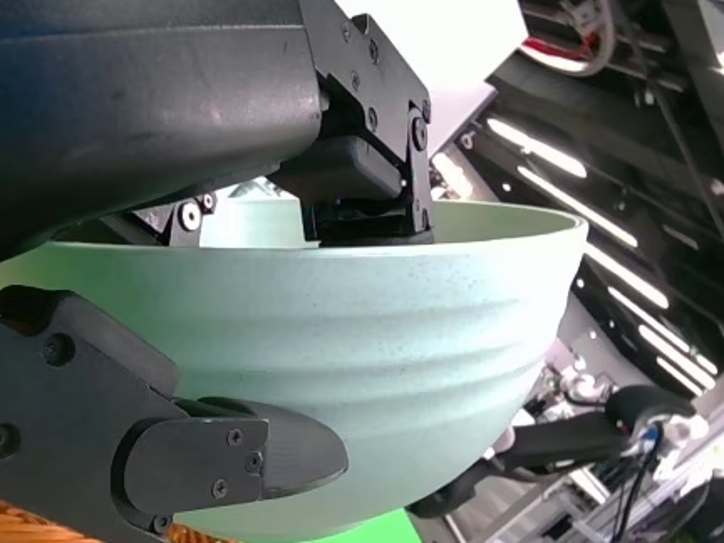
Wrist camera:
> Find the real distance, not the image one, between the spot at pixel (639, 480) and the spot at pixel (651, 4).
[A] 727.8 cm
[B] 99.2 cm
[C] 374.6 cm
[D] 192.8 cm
[C]
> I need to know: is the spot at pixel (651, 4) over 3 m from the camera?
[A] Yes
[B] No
[A]
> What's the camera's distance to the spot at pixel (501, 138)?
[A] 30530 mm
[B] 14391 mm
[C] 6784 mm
[C]
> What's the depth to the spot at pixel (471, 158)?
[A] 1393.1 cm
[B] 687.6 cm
[B]
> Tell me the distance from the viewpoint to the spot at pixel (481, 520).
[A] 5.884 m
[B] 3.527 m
[B]
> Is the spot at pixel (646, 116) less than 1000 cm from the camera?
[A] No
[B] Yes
[B]
